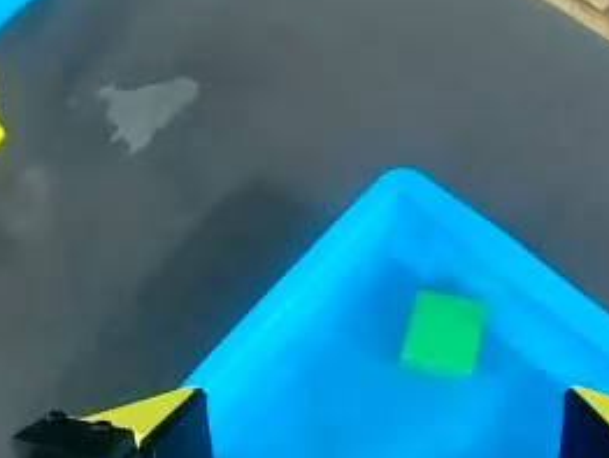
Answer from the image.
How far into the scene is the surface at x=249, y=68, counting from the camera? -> 300 mm or so.
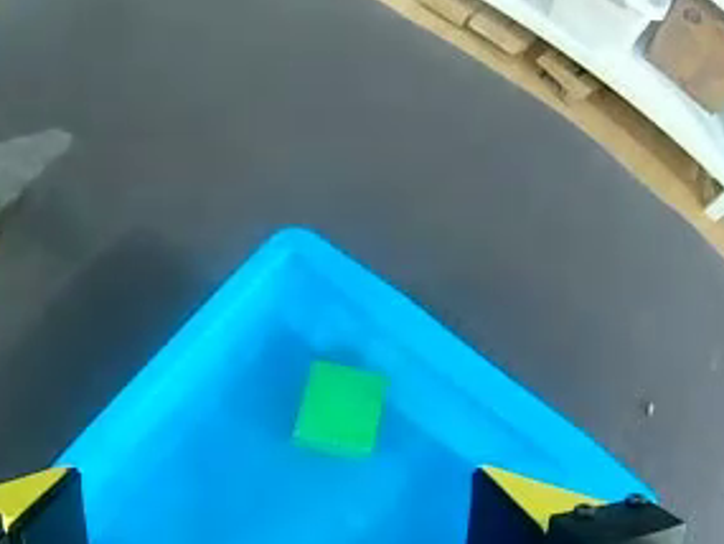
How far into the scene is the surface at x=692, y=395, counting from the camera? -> 252 mm or so.
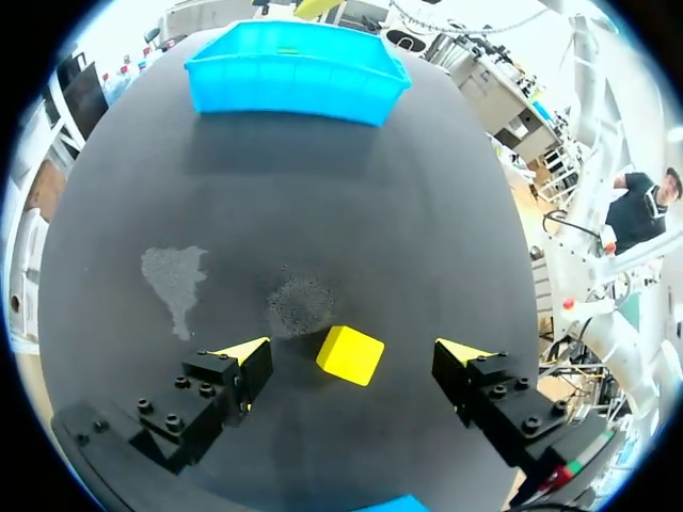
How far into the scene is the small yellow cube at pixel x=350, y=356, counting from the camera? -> 124 mm or so.
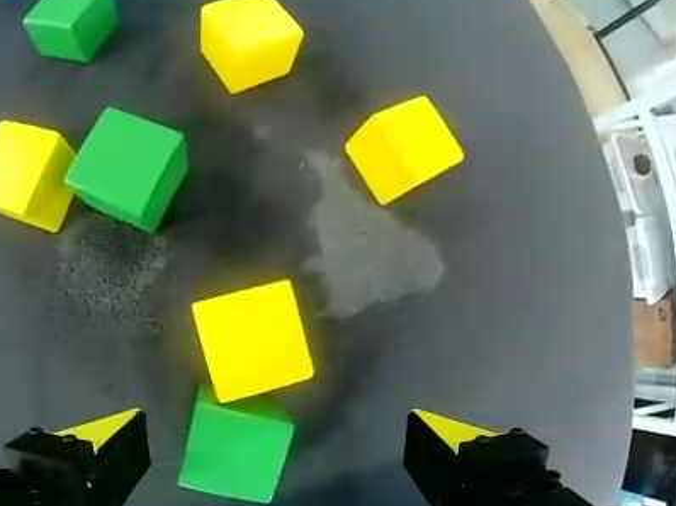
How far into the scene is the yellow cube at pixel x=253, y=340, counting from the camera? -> 93 mm or so.
